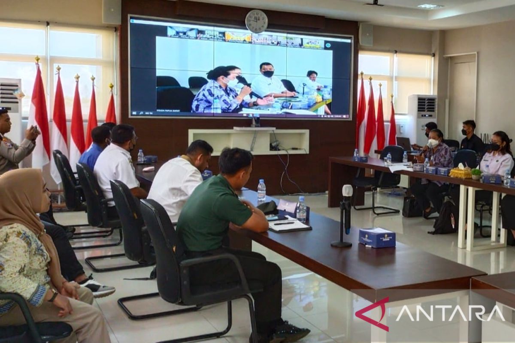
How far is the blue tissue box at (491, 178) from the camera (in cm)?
492.2
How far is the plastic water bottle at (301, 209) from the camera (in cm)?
337.5
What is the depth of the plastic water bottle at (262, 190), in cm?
405.9
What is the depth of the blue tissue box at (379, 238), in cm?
266.0
